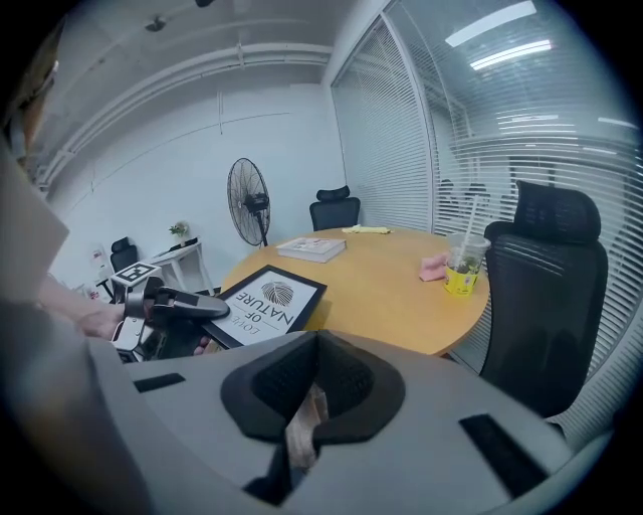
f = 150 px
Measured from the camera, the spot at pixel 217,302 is 19.4 cm away.
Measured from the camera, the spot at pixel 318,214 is 155.4 cm away.
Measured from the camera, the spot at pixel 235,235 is 174.3 cm away.
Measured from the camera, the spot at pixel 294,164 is 164.3 cm away.
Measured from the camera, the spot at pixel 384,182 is 107.1 cm away.
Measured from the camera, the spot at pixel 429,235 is 68.0 cm away.
